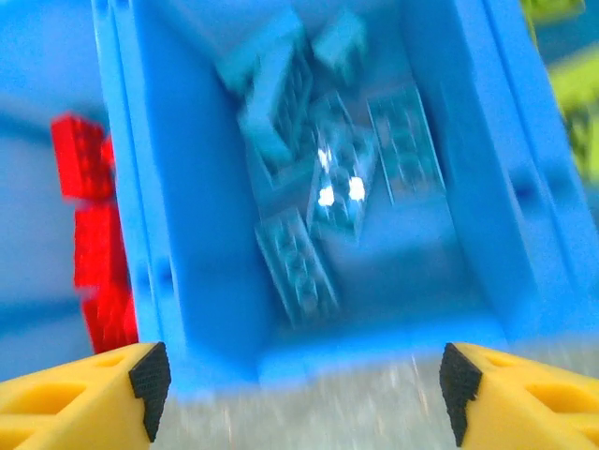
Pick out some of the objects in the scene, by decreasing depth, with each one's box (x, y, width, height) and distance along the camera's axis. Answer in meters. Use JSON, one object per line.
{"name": "red toy brick", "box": [51, 114, 64, 86], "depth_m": 0.270}
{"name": "red toy brick", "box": [74, 202, 54, 86], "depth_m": 0.270}
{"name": "red toy brick", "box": [82, 286, 57, 67], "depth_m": 0.261}
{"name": "teal toy brick", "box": [216, 8, 91, 90], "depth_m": 0.250}
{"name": "blue plastic bin", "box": [0, 0, 108, 382], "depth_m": 0.242}
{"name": "teal toy brick", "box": [256, 208, 83, 118], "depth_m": 0.230}
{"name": "teal toy brick", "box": [313, 9, 55, 77], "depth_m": 0.225}
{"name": "teal toy brick", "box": [307, 123, 71, 118], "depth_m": 0.224}
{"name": "teal toy brick", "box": [240, 40, 73, 135], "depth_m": 0.223}
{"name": "teal toy brick", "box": [369, 84, 76, 118], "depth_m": 0.218}
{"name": "blue plastic bin", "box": [93, 0, 506, 396], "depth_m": 0.161}
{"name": "blue plastic bin", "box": [485, 0, 114, 299], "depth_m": 0.126}

